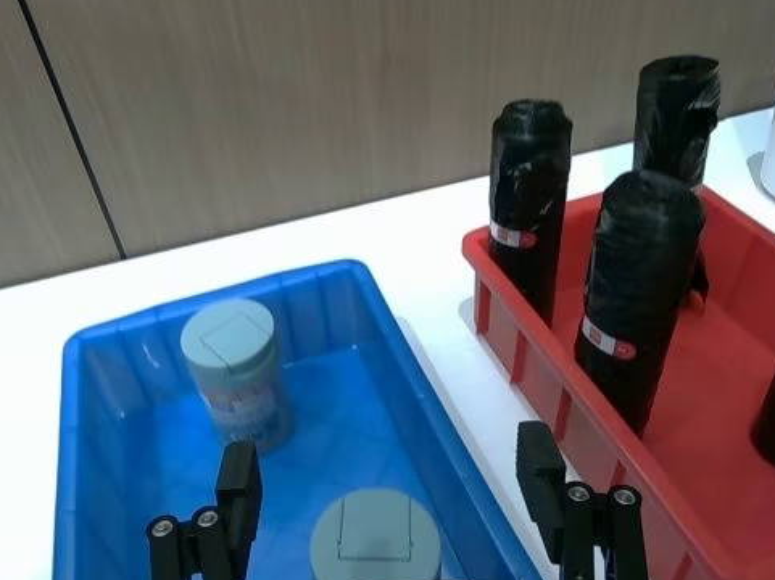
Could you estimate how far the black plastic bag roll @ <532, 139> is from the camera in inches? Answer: 12.7in
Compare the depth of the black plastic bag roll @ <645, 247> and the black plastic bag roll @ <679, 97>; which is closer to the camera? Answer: the black plastic bag roll @ <645, 247>
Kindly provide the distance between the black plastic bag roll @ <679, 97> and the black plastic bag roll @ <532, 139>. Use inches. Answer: 3.7in
